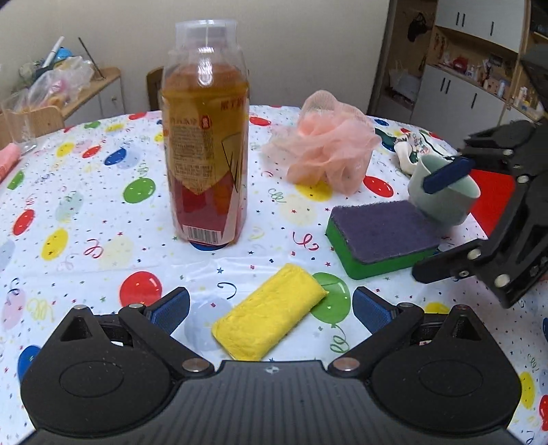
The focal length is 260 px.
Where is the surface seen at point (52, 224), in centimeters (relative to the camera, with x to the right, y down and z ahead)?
(-25.7, -0.4, 21.9)

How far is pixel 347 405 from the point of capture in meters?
0.041

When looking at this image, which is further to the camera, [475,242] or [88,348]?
[475,242]

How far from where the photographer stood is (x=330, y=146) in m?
0.258

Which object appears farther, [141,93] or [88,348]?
[141,93]

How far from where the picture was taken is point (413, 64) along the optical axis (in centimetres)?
202.9

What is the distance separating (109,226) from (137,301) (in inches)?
4.02

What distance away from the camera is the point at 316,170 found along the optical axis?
280 millimetres

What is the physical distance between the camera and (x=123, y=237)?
0.723 feet

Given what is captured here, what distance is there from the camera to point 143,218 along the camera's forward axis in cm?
24.1

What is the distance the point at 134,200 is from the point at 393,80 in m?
3.100

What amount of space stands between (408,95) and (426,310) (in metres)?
2.862

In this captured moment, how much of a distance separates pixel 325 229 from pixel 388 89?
303.5cm

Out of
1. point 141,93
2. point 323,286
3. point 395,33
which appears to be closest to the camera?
point 323,286

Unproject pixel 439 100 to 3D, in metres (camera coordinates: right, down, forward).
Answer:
(1.536, -1.158, 1.754)

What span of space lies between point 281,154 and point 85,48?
3.565ft

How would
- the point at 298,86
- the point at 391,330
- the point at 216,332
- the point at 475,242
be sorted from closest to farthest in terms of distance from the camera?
the point at 391,330
the point at 475,242
the point at 216,332
the point at 298,86

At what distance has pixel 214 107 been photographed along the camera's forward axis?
14.2 centimetres

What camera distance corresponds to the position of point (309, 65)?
101.7 cm

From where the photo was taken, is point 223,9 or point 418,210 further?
point 223,9

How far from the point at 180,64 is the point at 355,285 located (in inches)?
8.30

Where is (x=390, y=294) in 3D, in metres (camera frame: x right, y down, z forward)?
(0.102, 0.058, 0.199)

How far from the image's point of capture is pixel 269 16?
2.675 ft
